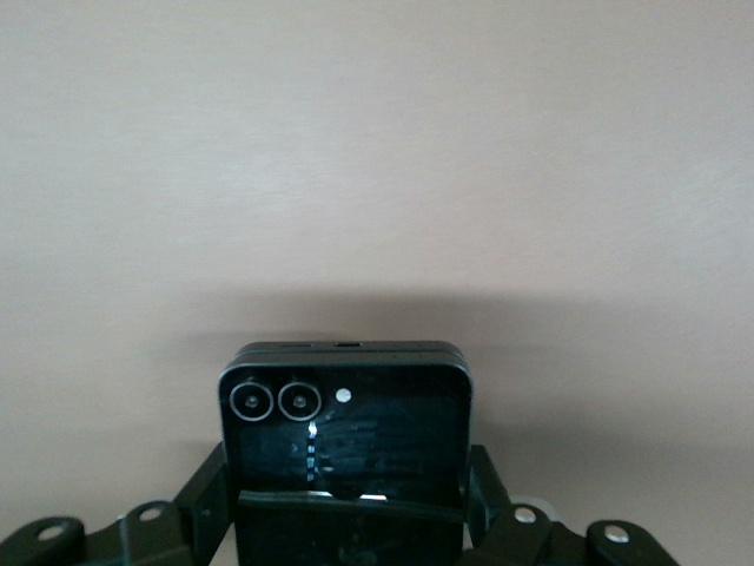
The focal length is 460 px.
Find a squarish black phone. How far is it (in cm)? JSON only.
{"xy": [346, 433], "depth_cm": 12.9}
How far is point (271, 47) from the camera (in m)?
0.163
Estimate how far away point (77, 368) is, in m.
0.171
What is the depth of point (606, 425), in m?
0.184
